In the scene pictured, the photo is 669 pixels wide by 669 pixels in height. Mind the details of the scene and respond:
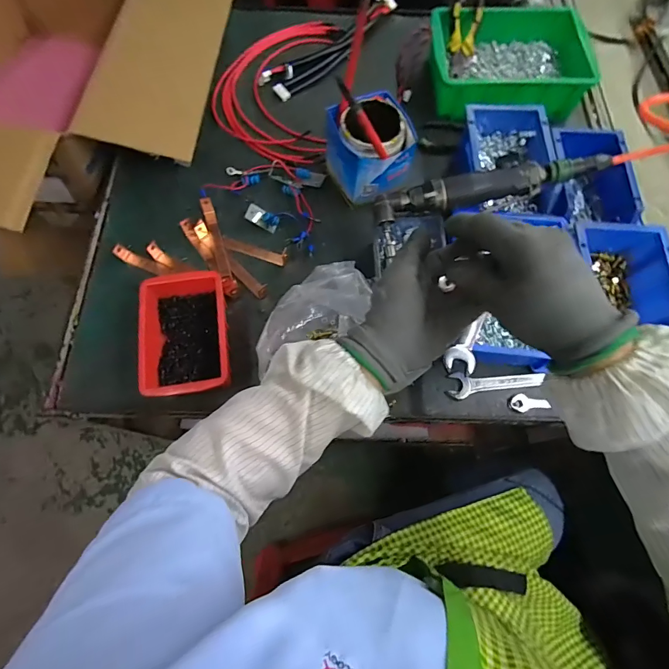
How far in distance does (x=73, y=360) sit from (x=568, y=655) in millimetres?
761

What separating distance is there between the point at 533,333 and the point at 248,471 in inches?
9.67

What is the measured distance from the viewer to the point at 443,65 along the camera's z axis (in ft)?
1.884

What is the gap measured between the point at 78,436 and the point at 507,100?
4.282ft

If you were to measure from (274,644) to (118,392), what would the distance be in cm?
38.2

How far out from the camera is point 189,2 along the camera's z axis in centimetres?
67.3

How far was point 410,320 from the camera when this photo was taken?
33.2cm

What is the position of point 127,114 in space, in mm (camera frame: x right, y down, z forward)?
(-296, -315, 551)

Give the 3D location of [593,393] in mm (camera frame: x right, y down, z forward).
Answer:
(172, 39, 256)

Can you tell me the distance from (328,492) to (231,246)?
78.8cm

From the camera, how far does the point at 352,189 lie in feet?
1.775

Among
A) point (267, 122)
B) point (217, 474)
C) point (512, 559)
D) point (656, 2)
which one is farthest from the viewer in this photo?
point (656, 2)

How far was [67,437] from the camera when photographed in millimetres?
1106

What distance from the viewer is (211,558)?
0.241m

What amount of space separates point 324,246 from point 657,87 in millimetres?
656

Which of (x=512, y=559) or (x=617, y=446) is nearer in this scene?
(x=617, y=446)

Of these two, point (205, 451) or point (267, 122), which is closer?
point (205, 451)

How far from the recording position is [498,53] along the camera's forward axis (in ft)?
2.147

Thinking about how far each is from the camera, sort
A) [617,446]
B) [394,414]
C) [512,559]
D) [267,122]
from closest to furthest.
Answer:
[617,446], [394,414], [512,559], [267,122]

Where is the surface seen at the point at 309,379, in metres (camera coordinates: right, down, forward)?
(-0.020, 0.037, 0.311)

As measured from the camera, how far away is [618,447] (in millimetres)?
249

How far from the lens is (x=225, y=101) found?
63.1cm

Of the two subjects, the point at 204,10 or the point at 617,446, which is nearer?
the point at 617,446
